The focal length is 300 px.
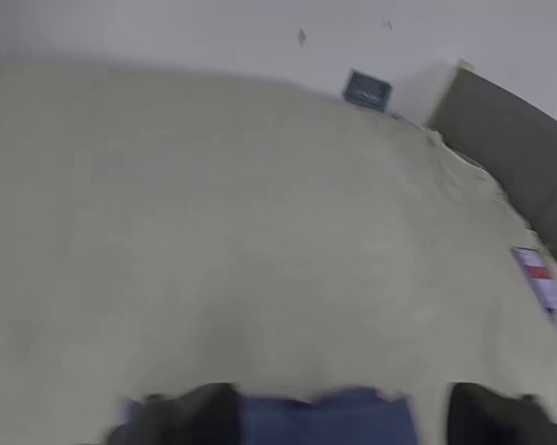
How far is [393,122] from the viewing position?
3.306ft

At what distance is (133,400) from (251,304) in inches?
5.90

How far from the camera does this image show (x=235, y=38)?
914 mm

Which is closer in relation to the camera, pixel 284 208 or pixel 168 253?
pixel 168 253

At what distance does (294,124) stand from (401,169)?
0.29 meters

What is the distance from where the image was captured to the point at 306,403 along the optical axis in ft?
0.74

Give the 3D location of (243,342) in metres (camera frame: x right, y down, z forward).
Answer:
(-0.036, 0.111, 0.266)

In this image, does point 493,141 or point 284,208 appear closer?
point 284,208

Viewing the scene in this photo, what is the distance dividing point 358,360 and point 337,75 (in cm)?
102.0

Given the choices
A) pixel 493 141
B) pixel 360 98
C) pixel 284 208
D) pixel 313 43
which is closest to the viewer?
pixel 284 208

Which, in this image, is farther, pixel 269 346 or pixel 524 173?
pixel 524 173

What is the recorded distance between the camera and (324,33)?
3.010ft

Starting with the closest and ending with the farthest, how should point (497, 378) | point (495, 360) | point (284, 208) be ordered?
1. point (497, 378)
2. point (495, 360)
3. point (284, 208)

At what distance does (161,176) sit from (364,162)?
42.7 cm

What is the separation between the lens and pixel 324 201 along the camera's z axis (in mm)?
478

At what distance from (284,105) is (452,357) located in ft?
2.56

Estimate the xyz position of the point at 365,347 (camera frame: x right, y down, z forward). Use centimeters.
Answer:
(8.8, 13.1, 28.5)

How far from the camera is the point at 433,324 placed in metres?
0.32

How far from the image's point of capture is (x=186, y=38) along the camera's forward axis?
35.17 inches

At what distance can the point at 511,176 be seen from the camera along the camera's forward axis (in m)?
0.67

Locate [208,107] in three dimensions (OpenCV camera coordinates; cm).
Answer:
(-17.9, -27.9, 70.3)

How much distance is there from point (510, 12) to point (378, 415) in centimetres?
147.9

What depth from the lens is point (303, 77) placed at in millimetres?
1018
